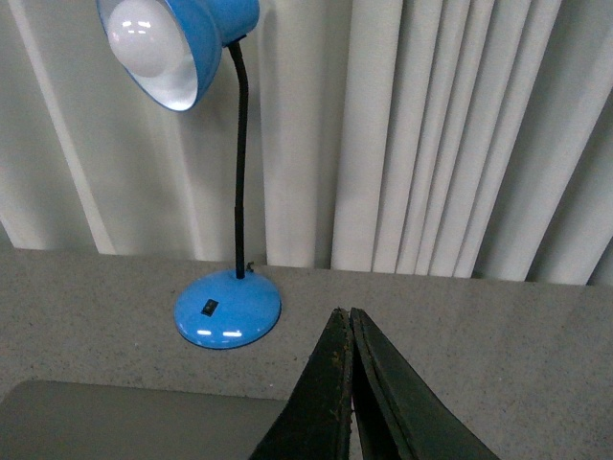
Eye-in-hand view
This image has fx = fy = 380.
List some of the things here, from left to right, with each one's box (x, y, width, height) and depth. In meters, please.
1. white curtain: [0, 0, 613, 285]; 0.458 m
2. gray flat panel: [0, 381, 284, 79]; 0.371 m
3. blue desk lamp: [97, 0, 184, 349]; 0.307 m

